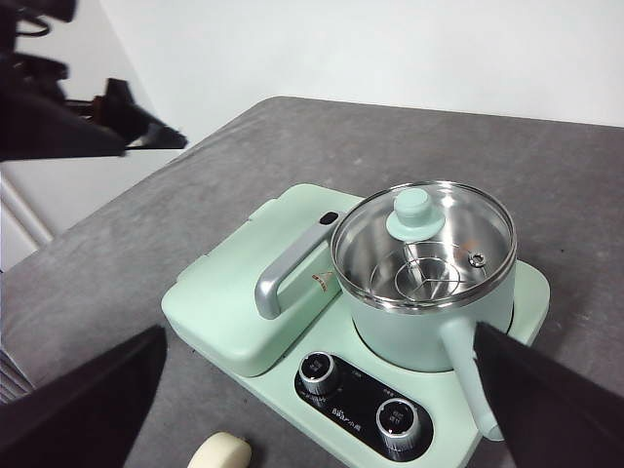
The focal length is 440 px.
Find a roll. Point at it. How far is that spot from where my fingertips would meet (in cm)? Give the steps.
Where the fingertips would meet: at (323, 338), depth ≈ 12.3 cm
Roll: at (221, 451), depth ≈ 39.3 cm
Ahead = object depth − fingertip depth = 39.3 − 12.3 = 27.0 cm
Right of the fingertips ≈ -8.8 cm
Down from the fingertips ≈ 16.6 cm
Total distance = √(ahead² + right² + down²) = √(27.0² + (-8.8)² + 16.6²) = 32.9 cm
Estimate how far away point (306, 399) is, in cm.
39.1
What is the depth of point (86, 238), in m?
0.822
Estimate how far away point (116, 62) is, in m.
1.444
